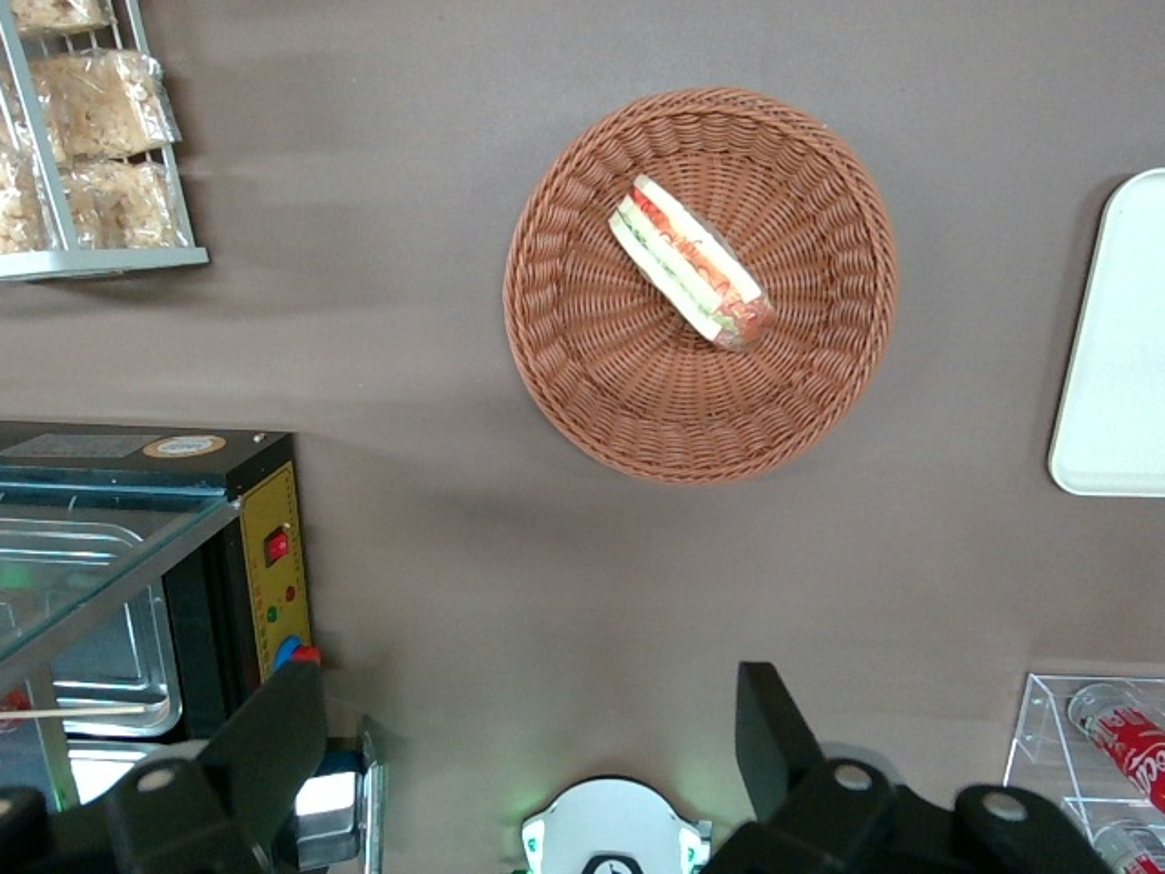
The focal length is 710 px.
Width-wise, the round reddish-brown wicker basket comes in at 0.29 metres.
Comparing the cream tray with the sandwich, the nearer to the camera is the sandwich.
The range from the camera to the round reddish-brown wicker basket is 0.59 metres.
